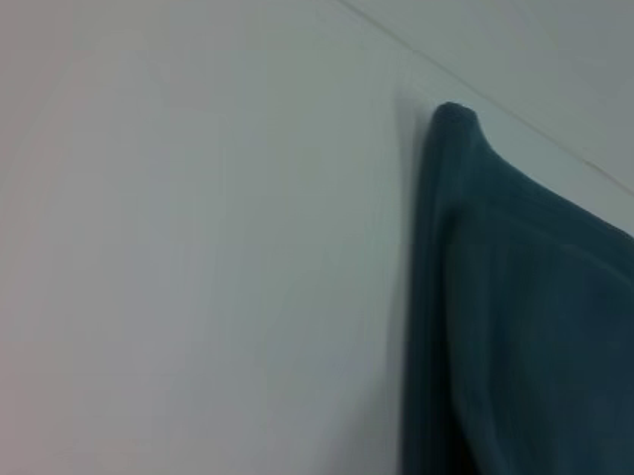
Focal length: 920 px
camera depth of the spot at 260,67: 28.5 centimetres
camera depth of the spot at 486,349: 27.2 centimetres
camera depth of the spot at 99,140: 23.4 centimetres
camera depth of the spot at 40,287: 20.4 centimetres
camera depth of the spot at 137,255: 22.3 centimetres
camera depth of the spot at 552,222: 33.0 centimetres
